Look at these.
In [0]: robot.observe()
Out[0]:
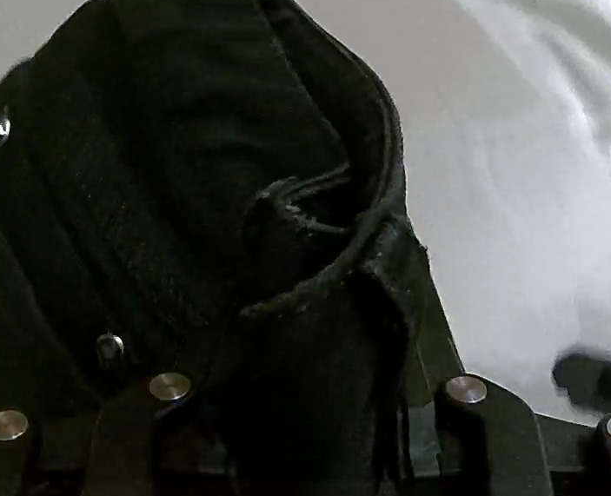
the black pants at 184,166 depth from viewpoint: 12 cm.
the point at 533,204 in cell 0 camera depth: 41 cm.
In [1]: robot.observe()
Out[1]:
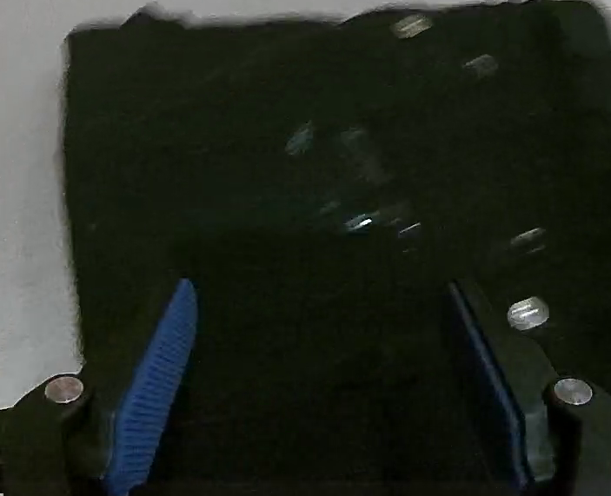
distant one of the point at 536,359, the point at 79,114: The point at 79,114.
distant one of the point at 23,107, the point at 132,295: The point at 23,107.
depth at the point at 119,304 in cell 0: 12 cm.
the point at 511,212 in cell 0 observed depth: 39 cm.
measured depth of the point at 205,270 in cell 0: 12 cm.
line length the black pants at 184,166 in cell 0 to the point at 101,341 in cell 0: 5 cm.
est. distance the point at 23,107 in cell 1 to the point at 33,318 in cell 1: 9 cm.
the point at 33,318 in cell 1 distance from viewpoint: 17 cm.
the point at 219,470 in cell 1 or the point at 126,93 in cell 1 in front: The point at 219,470 in cell 1.
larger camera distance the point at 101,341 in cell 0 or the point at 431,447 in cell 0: The point at 101,341 in cell 0.
